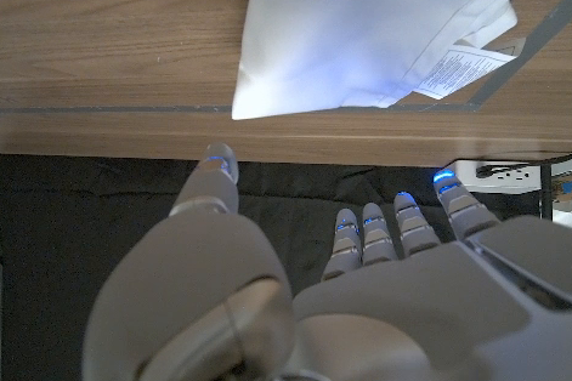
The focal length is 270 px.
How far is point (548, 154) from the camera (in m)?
0.43
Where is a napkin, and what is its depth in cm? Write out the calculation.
Position in the image: (377, 29)
Opposite edges: (242, 41), (492, 41)
Span in the image = 492 - 242 = 250 px
True span: about 15.7 cm
Depth = focal length * true span / span in the image = 270 * 15.7 / 250 = 17.0 cm
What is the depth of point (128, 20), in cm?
20.9
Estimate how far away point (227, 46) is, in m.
0.23
